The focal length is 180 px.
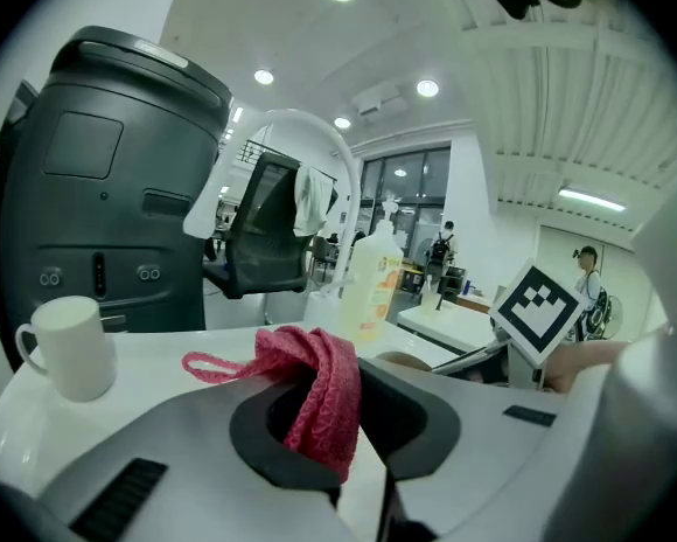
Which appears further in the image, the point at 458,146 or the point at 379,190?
the point at 379,190

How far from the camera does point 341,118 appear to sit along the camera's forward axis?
471.0 centimetres

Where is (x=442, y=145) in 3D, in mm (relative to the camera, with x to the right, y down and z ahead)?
(3112, -3770, 4187)

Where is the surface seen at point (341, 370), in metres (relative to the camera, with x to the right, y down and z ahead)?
(0.002, 0.052, 0.085)

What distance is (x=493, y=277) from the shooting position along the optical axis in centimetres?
328.8

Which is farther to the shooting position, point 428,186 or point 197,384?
point 428,186

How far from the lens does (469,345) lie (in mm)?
469

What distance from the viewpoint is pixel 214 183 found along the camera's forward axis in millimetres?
136

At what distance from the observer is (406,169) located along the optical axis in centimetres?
518.8

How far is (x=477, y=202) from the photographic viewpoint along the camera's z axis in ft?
11.527

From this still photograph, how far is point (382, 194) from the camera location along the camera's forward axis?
5.890m

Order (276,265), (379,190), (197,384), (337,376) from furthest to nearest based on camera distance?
1. (379,190)
2. (276,265)
3. (197,384)
4. (337,376)

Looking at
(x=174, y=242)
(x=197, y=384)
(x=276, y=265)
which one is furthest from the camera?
(x=276, y=265)

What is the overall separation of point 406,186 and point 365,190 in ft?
5.559

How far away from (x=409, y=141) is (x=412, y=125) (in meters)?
0.558

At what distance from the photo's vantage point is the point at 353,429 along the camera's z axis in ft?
0.233

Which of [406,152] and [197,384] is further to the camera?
[406,152]

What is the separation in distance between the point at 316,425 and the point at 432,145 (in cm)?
647.1

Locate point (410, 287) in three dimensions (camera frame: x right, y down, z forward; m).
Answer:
(1.649, 0.387, 3.873)

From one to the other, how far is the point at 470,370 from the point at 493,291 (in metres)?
4.638

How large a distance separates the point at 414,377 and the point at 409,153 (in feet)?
22.474

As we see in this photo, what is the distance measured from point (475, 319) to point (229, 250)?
1231mm

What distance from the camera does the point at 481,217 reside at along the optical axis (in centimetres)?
348.4
